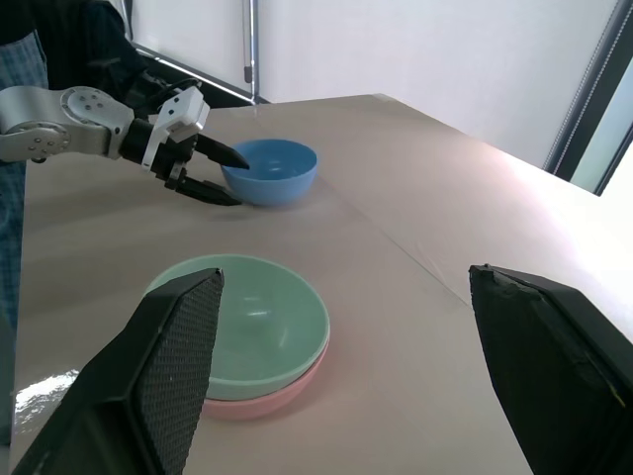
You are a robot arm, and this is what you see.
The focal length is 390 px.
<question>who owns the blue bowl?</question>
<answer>i can't tell who owns it from the photo.</answer>
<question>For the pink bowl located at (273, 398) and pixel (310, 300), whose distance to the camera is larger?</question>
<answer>pixel (310, 300)</answer>
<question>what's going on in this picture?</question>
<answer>a robot arm with a black gripper is at a blue bowl on a table, while a green bowl sits stacked in a pink one between the dark jaws of the gripper nearest the camera.</answer>
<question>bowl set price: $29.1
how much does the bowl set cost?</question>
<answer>$29.1</answer>
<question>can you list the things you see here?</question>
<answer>blue, green and pink bowls, a table, a robot arm, gripper jaws</answer>
